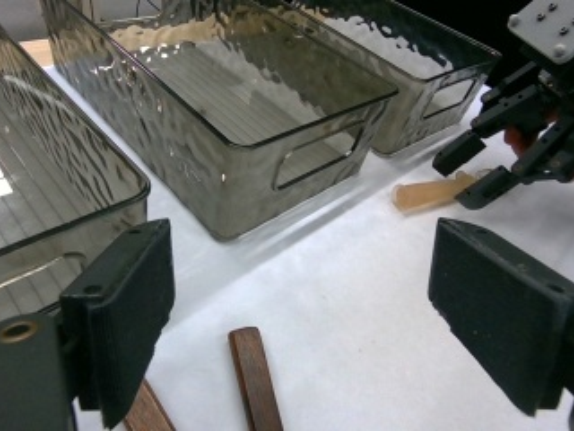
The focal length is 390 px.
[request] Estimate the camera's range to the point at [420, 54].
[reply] Around 0.442 metres
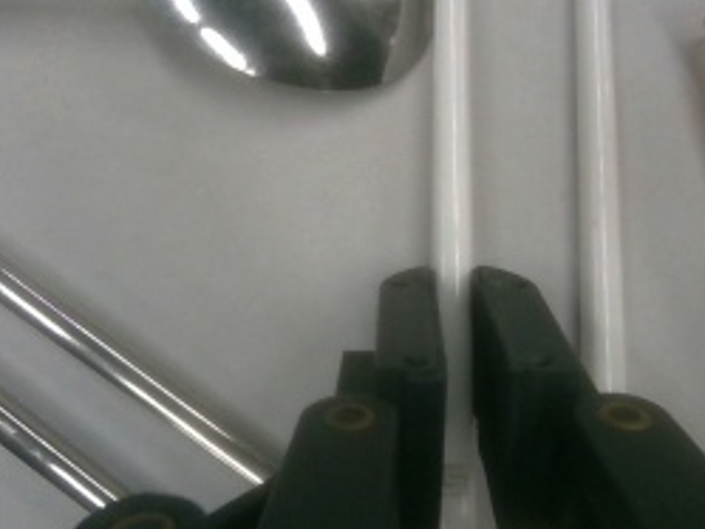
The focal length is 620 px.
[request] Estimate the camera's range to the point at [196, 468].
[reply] Around 0.111 metres
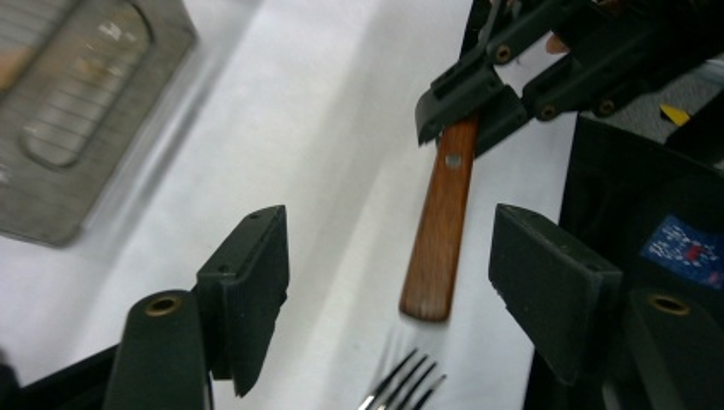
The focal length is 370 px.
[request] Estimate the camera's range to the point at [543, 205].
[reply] Around 0.216 metres
